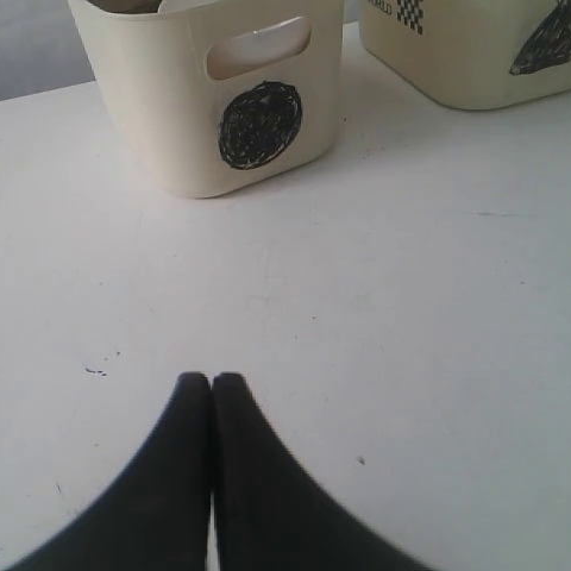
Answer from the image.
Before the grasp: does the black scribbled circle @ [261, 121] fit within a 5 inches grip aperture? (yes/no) yes
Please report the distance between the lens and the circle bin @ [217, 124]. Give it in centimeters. 40.7
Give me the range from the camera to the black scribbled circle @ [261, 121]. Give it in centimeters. 41.9
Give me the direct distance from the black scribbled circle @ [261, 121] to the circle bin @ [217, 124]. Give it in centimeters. 3.4
